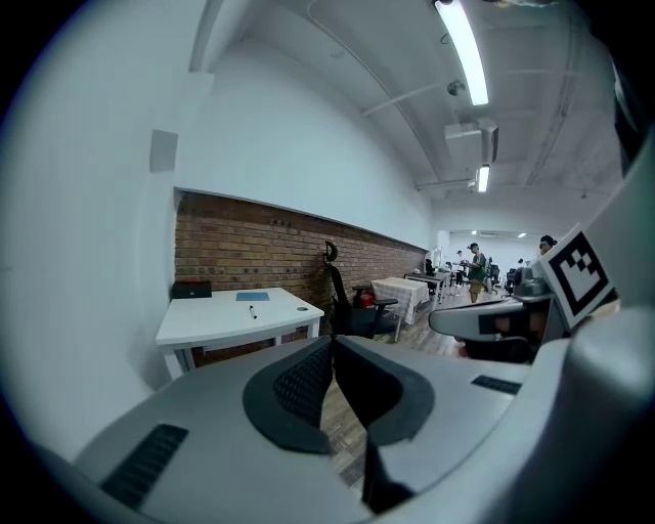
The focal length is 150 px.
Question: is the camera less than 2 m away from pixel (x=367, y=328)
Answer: Yes

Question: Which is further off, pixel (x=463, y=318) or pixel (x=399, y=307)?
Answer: Looks like pixel (x=399, y=307).

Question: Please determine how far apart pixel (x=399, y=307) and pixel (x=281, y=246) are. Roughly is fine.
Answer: That's roughly 1.5 m.

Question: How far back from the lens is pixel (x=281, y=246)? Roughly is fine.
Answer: The camera is 1.3 m from pixel (x=281, y=246).

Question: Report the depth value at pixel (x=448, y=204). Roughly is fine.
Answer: 3.9 m.

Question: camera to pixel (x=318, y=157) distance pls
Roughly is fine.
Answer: Pixel (x=318, y=157) sits about 1.3 m away.

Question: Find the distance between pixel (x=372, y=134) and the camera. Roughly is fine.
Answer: I'd estimate 1.9 m.

